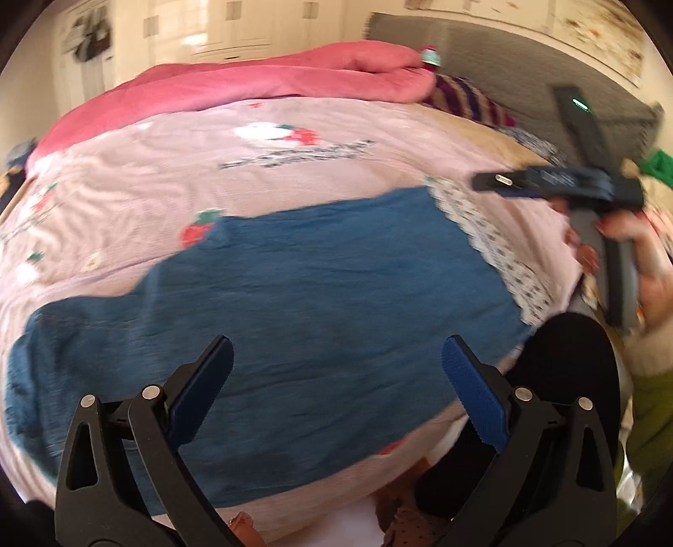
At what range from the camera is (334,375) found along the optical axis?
16.0cm

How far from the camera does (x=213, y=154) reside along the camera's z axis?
367mm

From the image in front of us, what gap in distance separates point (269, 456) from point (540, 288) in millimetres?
287

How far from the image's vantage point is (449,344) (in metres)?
0.097

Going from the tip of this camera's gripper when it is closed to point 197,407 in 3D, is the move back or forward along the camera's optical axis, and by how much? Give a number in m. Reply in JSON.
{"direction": "back", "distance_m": 0.061}

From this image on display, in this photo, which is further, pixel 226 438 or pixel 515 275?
pixel 515 275

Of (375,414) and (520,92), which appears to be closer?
(375,414)

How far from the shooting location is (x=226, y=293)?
0.599 ft

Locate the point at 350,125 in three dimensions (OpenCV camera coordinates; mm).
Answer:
(30, -297, 480)

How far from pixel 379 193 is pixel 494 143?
63.9 cm

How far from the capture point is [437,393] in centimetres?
15.6

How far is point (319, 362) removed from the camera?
0.164m

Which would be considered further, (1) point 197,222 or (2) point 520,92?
(2) point 520,92

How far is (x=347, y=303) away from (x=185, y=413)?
0.479 feet

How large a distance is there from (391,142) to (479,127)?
0.646 m

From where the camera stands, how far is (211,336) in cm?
16.0

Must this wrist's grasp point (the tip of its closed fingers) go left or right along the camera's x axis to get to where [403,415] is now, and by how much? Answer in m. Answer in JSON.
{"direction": "right", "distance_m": 0.044}

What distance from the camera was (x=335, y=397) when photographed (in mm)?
152

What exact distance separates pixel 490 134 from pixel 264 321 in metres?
0.975

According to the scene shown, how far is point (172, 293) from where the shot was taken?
0.172 m

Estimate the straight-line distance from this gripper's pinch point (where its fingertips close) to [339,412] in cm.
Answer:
5.9

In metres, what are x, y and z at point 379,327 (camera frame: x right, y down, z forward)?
(0.032, 0.043, 0.185)

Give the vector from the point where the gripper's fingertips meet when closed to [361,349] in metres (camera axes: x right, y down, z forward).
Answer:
(0.018, 0.021, 0.043)

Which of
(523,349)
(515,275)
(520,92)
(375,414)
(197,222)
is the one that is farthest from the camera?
(520,92)

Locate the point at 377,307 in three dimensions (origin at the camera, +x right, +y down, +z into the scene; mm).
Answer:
(32, 30, 196)

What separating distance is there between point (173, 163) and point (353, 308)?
1.256 ft

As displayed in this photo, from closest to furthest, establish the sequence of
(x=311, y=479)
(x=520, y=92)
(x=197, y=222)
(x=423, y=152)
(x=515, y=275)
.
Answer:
(x=311, y=479) → (x=515, y=275) → (x=197, y=222) → (x=423, y=152) → (x=520, y=92)
